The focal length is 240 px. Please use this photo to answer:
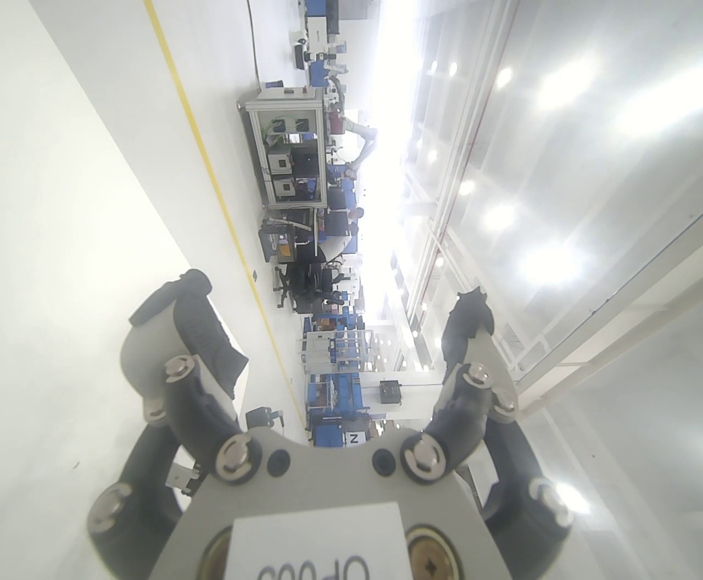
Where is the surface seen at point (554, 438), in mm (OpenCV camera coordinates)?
(3819, 2642, 4322)

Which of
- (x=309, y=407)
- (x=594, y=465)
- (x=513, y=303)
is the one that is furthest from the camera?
(x=309, y=407)

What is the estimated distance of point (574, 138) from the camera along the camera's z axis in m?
3.59

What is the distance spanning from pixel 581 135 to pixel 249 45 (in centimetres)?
465.9

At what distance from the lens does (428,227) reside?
6805 mm

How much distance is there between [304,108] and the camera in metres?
2.68

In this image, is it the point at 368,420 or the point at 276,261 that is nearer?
the point at 276,261

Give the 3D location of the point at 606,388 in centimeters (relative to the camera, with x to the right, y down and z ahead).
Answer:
(418.3, 155.7, 382.1)

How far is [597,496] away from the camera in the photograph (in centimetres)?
360.9

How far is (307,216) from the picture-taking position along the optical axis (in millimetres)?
3530

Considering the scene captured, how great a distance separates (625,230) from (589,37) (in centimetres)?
262.7

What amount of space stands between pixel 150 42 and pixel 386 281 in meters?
6.45

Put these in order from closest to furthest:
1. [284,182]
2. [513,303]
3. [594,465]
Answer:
[284,182], [594,465], [513,303]

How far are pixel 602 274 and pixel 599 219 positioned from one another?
0.80 metres

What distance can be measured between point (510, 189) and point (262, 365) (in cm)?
536.0

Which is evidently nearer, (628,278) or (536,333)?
(628,278)

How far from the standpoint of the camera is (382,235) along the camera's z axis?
6.71 m

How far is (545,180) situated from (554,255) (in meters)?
1.24

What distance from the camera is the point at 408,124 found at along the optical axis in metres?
6.23

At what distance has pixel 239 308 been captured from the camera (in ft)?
8.05

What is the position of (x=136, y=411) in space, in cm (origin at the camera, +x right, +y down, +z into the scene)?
(-33.7, 20.6, 40.9)

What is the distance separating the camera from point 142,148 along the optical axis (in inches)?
52.22

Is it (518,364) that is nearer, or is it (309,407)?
(518,364)
